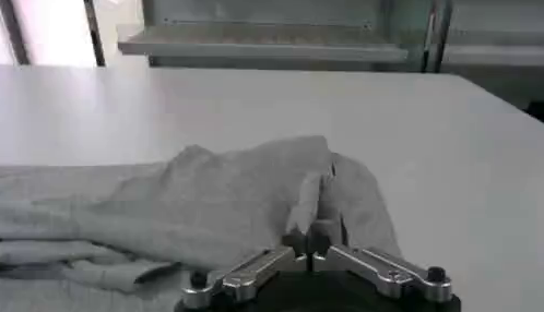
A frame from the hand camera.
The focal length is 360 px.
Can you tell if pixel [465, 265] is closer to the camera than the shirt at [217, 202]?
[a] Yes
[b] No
a
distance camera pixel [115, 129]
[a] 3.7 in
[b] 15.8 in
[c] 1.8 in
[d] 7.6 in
b
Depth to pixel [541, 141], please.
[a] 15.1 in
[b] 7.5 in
a
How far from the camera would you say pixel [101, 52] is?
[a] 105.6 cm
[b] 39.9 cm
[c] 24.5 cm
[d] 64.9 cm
a
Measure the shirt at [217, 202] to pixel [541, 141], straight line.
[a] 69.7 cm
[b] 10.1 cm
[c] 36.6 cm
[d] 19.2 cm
c
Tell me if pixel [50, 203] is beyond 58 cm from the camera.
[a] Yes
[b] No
b
